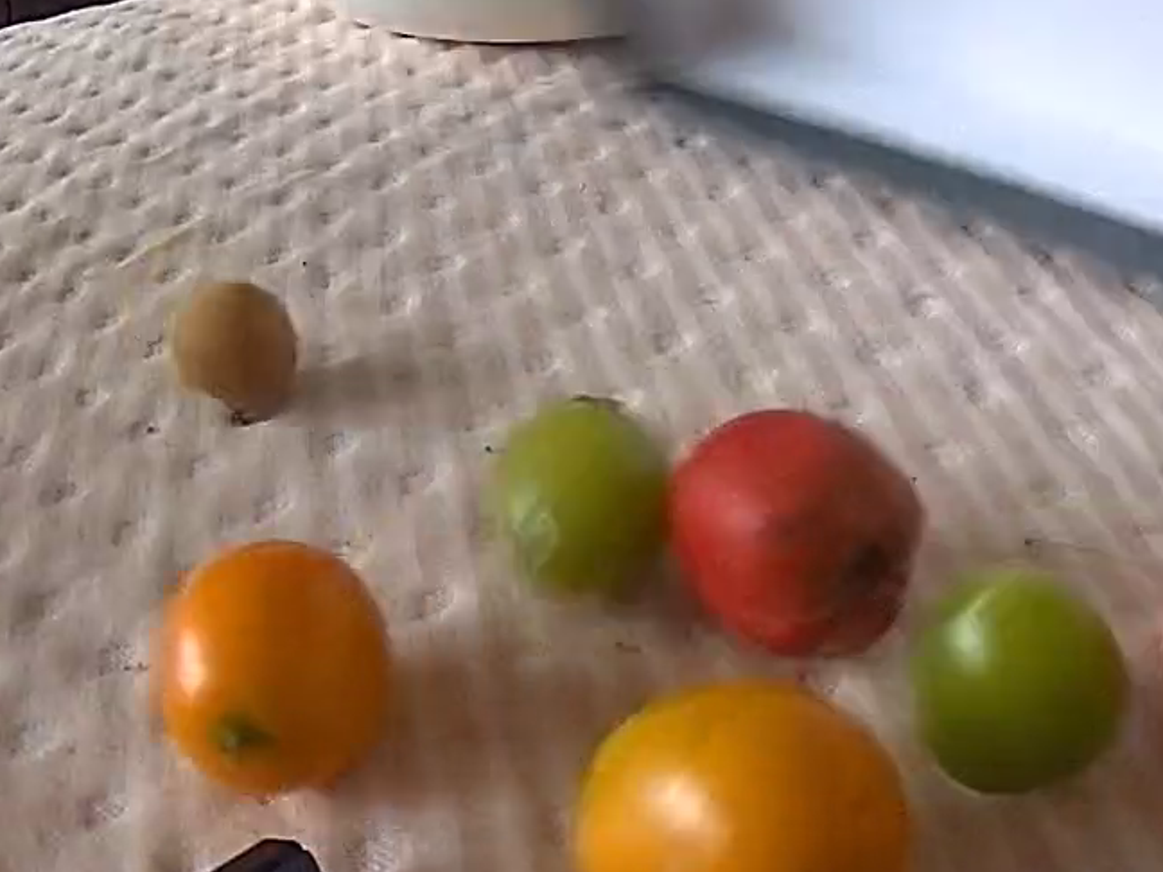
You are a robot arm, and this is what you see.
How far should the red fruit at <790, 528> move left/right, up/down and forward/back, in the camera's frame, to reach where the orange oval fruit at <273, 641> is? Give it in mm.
left by 62, then down by 14, then back by 17
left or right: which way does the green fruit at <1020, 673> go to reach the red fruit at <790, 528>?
left
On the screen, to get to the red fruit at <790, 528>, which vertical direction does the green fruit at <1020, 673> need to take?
up
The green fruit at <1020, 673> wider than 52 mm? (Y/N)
N
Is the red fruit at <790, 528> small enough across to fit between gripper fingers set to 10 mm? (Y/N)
N
